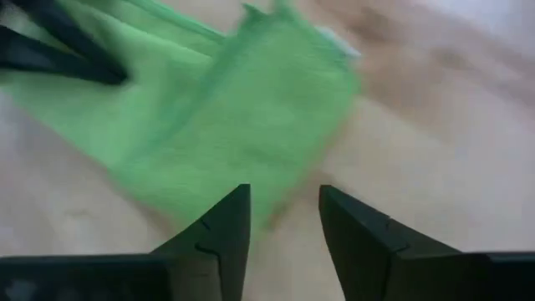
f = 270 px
**sideways and vertical correction to aim the gripper at the green towel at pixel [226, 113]? Round it. Write numbers in words.**
Left three centimetres; up two centimetres

**Question for the scene: gripper goes 3.4 centimetres ahead in its facing direction — is the green towel still beyond it? Answer yes or no.**
Yes

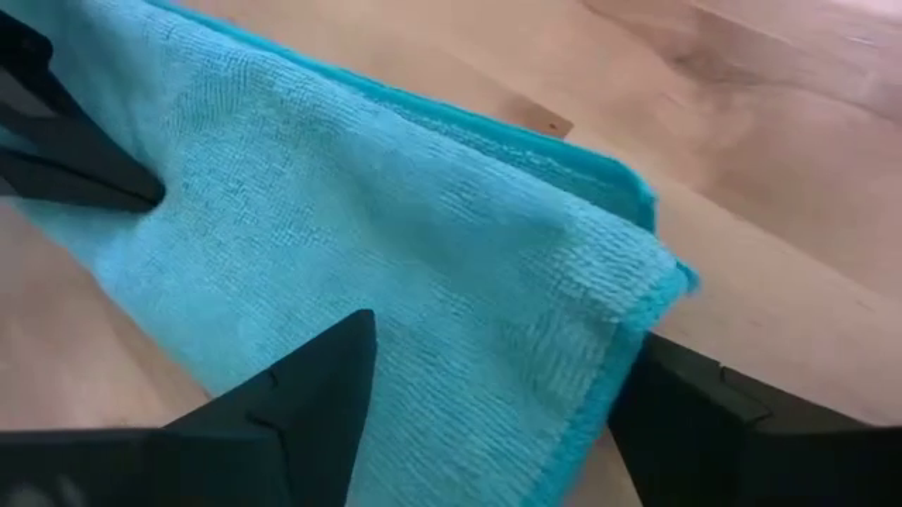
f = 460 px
**sideways and vertical correction to aim the gripper at the blue cloth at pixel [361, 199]? Round it. Write numbers in words.**
Left three centimetres; up two centimetres

**Question for the scene: gripper goes 1 centimetre ahead in its facing direction — is the blue cloth still beyond it? Answer yes or no.**
Yes

